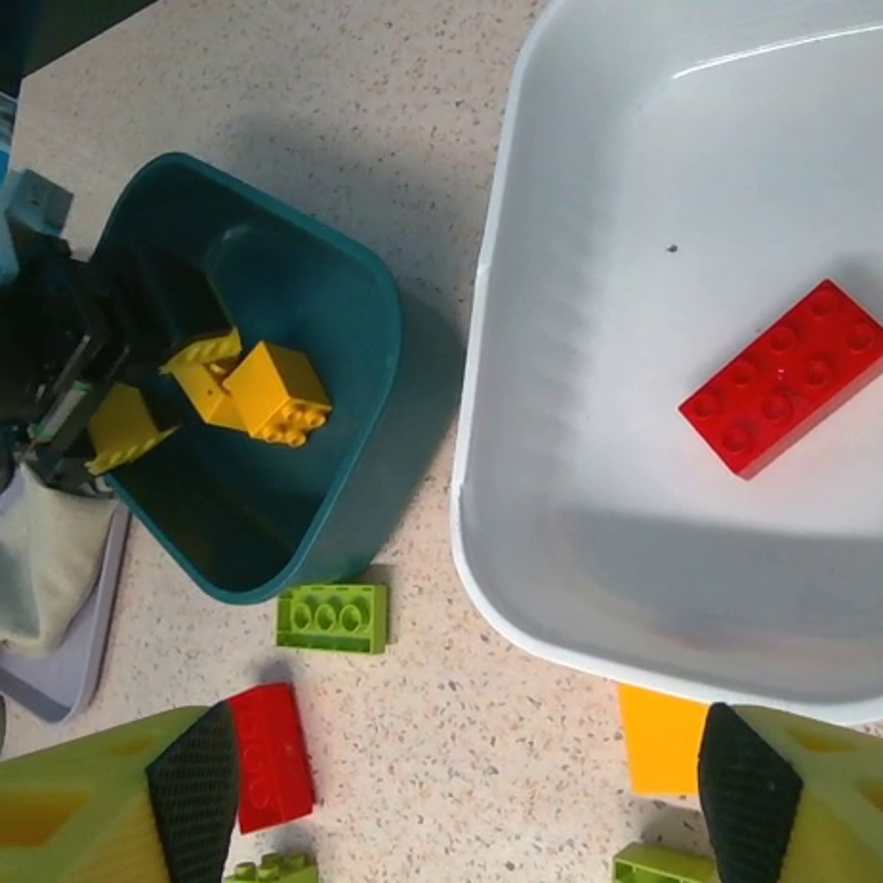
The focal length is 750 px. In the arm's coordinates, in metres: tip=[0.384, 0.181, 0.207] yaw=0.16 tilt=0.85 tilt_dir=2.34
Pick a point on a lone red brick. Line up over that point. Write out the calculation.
Lone red brick: at (790, 376)
Where the gripper would land: (748, 672)
Offset right in the picture ~ 0.015 m
Offset up in the picture ~ 0.092 m
Picture right, in the arm's axes = (cos(yaw), sin(yaw)) = (cos(0.16), sin(0.16)) = (0.987, 0.159)
Picture up, in the arm's axes = (-sin(yaw), cos(yaw)) = (-0.159, 0.987)
Move = offset right * picture right + offset up * picture up = 0.015 * (0.987, 0.159) + 0.092 * (-0.159, 0.987) = (0.000, 0.093) m
Goal = tip + move = (0.384, 0.181) + (0.000, 0.093) = (0.384, 0.274) m
Length of the move = sqrt(0.000**2 + 0.093**2) = 0.093 m
Lined up already (within 0.02 m)? 0.093 >= 0.02, so no
